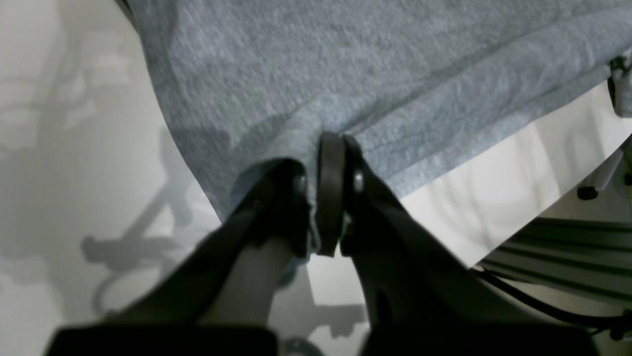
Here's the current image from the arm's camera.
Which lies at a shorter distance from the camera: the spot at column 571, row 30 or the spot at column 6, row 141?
The spot at column 6, row 141

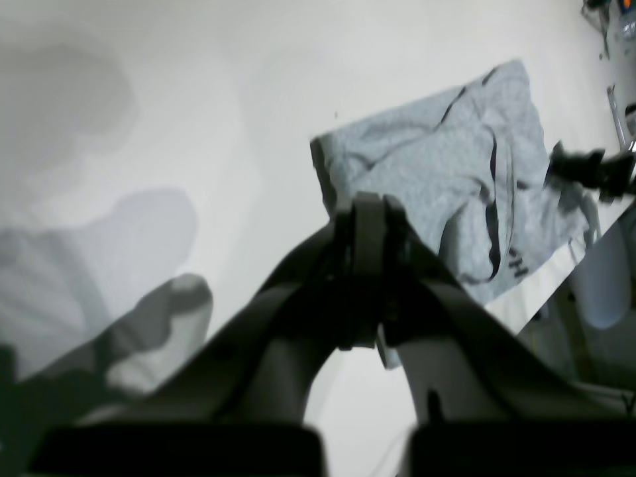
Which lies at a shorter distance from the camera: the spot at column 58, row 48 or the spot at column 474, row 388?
The spot at column 474, row 388

